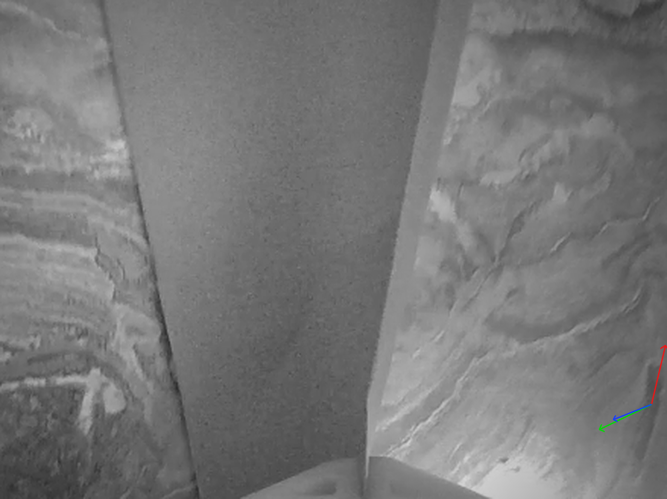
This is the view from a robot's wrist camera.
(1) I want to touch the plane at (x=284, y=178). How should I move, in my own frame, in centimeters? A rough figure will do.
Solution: The arm brings its fingertips to the plane at (x=284, y=178) by translating the gripper 1 centimetre to the left, 4 centimetres up and 4 centimetres forward.
